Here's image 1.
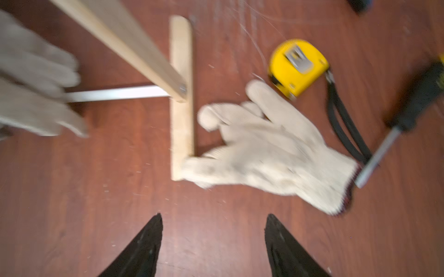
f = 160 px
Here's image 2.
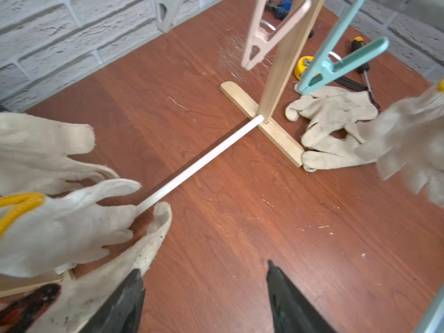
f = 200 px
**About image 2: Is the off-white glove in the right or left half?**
right

